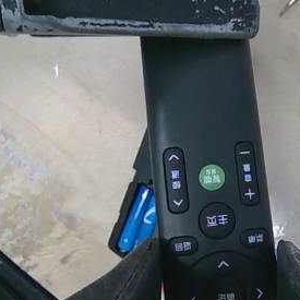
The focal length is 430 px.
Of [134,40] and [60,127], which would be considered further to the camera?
[60,127]

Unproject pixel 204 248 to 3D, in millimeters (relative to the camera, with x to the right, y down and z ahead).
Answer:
(17, 31, 134)

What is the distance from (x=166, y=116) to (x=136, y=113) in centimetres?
14.1

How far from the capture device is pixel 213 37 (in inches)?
5.59

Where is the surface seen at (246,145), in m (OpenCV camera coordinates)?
(0.032, -0.002, 0.139)

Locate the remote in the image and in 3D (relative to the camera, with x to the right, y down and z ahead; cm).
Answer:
[200,116], at (1.6, -1.1, 14.1)

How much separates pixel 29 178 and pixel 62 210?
0.128ft

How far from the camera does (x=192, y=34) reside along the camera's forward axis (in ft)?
0.455

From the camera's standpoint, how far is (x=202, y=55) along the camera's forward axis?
0.145m

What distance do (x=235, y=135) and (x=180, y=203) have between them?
0.093 feet

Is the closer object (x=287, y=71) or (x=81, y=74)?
(x=287, y=71)

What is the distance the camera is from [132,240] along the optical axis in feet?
0.870

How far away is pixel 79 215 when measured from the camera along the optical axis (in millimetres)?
303

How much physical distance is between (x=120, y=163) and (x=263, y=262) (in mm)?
167

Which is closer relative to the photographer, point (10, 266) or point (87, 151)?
point (87, 151)

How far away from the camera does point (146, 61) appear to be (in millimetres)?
147

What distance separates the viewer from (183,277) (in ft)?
0.436

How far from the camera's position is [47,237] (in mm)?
318
